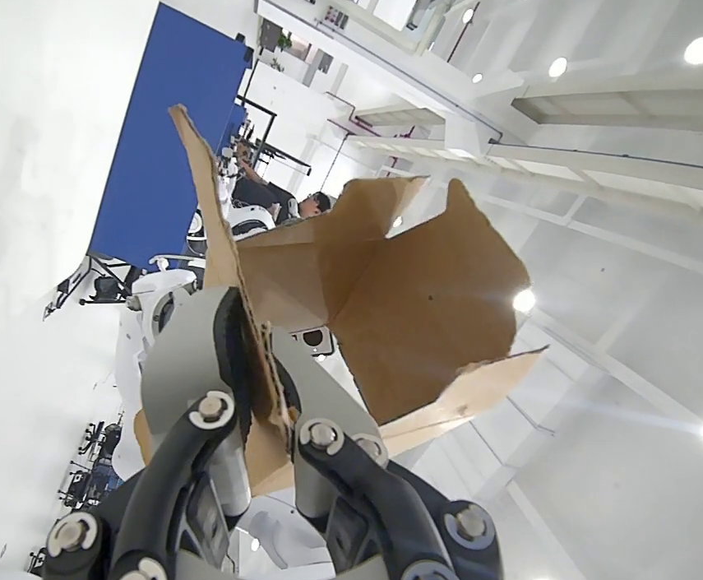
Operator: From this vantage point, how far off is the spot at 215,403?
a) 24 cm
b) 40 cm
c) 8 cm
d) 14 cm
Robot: c
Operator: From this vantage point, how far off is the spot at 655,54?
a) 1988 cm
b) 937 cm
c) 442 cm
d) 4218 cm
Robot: c
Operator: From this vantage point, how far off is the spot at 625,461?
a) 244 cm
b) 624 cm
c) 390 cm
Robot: c
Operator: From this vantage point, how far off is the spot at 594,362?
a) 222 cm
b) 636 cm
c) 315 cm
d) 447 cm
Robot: d
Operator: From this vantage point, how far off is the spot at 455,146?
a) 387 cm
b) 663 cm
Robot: b
